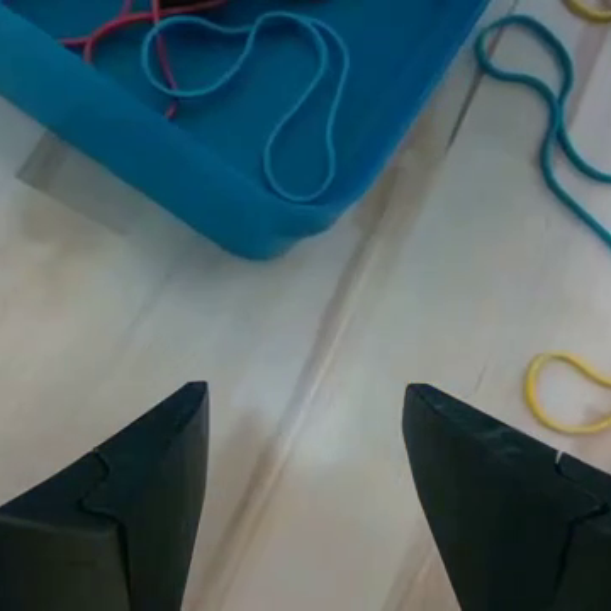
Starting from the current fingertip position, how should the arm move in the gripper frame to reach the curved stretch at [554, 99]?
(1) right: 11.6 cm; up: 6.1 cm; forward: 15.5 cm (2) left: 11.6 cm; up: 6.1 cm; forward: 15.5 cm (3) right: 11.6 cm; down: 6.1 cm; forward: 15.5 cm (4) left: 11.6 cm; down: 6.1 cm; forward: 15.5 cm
(1)
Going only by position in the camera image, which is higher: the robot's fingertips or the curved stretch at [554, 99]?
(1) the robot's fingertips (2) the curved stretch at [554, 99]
(2)
